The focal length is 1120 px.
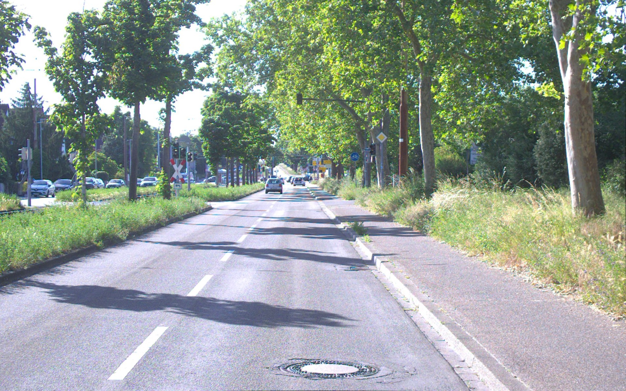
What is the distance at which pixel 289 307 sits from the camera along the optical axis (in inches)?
521

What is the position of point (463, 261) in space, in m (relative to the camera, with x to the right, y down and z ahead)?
(2.56, 1.16, 18.75)

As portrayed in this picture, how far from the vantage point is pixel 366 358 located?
9547mm

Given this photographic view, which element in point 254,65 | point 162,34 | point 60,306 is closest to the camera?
point 60,306

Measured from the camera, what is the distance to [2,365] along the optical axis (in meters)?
8.90

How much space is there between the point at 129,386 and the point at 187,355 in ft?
4.54

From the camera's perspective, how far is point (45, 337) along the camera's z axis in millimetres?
10442

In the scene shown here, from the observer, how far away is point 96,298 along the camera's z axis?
1367cm

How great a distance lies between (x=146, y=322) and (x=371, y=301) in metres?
3.51

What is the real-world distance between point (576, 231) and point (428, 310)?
3.96 metres

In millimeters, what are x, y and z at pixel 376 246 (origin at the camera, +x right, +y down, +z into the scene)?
(1388, 1161, 23540)

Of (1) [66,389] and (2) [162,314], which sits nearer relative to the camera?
(1) [66,389]

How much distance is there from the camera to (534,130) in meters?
47.9

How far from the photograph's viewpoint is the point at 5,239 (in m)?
17.9

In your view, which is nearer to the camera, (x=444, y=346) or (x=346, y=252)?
(x=444, y=346)

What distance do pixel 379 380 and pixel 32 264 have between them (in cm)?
1011

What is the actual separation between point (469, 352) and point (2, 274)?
8.25 m

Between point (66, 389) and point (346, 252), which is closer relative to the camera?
point (66, 389)

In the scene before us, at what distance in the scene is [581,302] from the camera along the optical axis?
41.4 ft

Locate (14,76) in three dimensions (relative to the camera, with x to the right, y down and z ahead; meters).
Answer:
(-4.91, -1.89, 18.48)

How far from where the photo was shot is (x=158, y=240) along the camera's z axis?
26.6m

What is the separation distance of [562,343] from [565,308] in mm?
2410

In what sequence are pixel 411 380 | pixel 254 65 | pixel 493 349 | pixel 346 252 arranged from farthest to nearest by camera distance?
1. pixel 254 65
2. pixel 346 252
3. pixel 493 349
4. pixel 411 380
